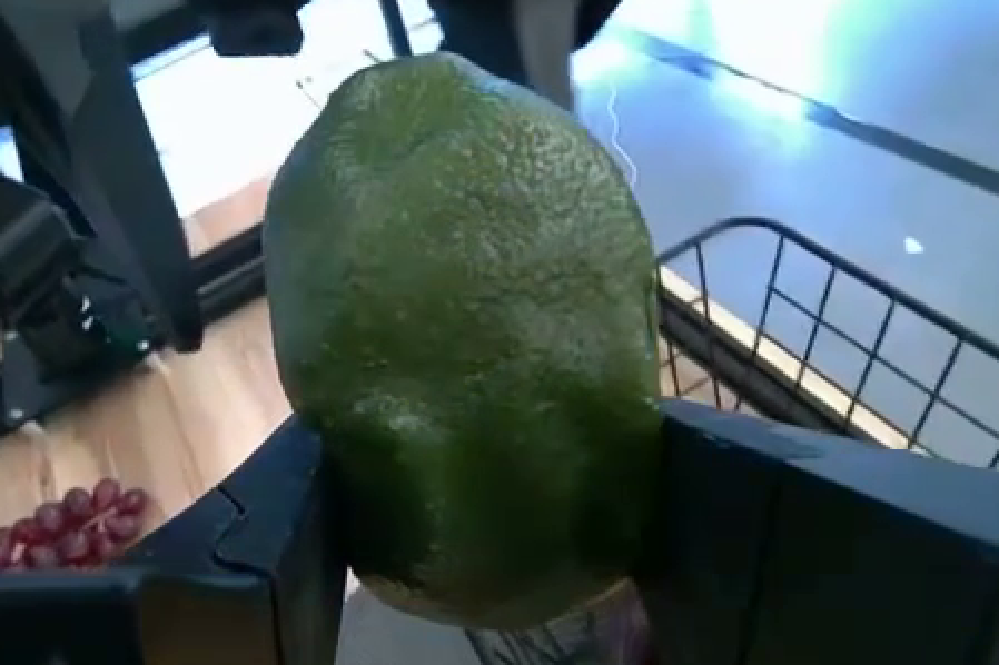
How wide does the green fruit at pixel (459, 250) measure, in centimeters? 4.6 cm
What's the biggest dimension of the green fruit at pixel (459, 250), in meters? 0.070 m
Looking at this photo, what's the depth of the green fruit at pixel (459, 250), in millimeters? 79 mm
